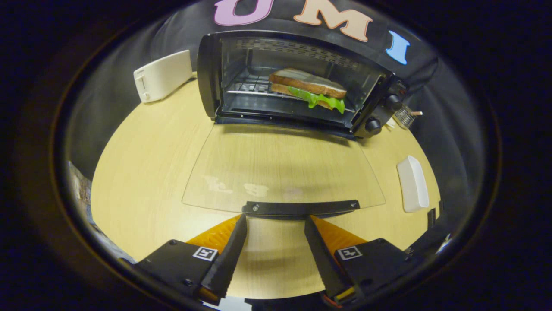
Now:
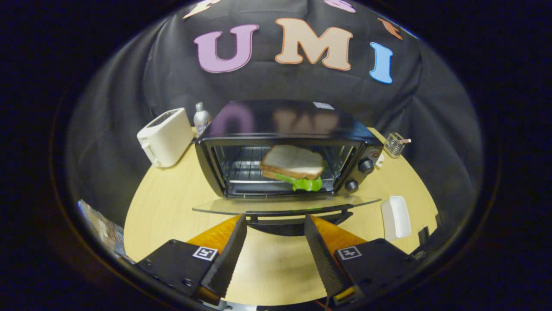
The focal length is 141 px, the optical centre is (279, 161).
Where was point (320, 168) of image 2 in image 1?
[343, 90]
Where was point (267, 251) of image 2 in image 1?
[261, 196]
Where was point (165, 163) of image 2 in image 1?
[155, 97]
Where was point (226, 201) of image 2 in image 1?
[216, 127]
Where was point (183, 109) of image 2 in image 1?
[187, 51]
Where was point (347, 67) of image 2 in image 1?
[365, 38]
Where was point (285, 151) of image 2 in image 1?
[300, 72]
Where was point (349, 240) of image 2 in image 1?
on the gripper
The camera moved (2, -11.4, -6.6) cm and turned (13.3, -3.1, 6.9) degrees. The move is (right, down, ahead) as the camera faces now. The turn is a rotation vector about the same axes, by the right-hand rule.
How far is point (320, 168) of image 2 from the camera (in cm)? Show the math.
Same point in image 1: (343, 90)
Lens distortion: too large to triangulate
Depth ~ 27.0 cm
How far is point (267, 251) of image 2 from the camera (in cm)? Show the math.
Same point in image 1: (261, 196)
Lens distortion: too large to triangulate
Depth ~ 22.9 cm
